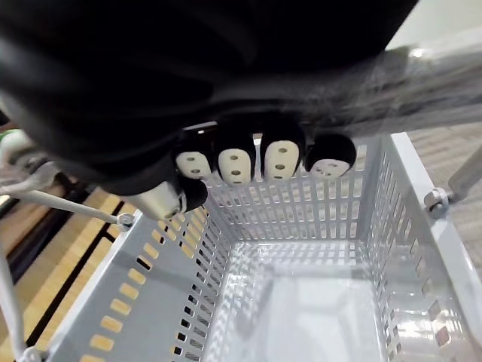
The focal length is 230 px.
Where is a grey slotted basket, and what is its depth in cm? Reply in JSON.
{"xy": [303, 268], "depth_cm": 34.3}
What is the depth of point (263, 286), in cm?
34.4
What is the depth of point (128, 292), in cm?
21.1
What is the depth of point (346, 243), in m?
0.34
